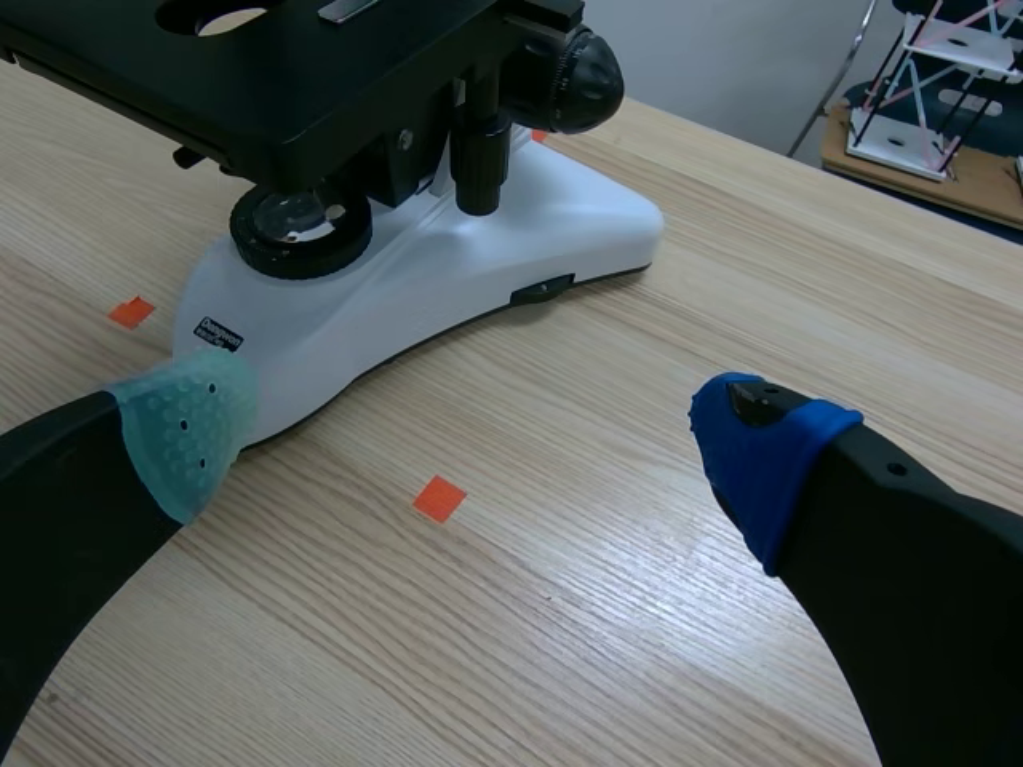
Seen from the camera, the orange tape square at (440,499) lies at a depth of 306mm.
